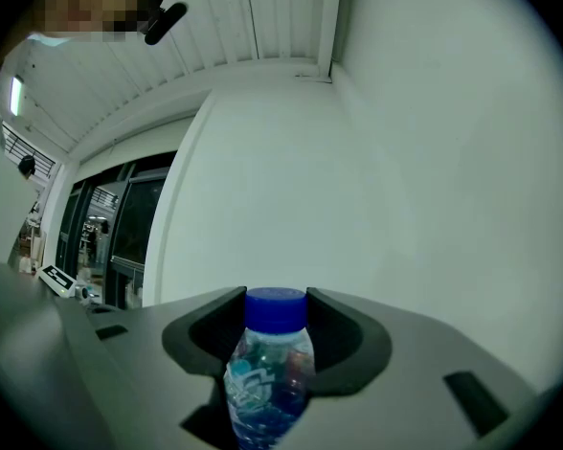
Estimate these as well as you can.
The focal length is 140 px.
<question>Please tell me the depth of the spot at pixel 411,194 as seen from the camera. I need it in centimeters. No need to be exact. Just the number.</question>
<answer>36</answer>
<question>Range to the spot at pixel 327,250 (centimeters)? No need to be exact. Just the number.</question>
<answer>53</answer>
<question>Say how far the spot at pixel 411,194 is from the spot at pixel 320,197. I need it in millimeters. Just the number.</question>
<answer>335</answer>
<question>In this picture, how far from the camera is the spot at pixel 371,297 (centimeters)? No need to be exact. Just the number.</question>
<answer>47</answer>
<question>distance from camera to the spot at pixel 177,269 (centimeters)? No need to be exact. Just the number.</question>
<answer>54</answer>
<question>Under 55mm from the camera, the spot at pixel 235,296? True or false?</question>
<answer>False.</answer>
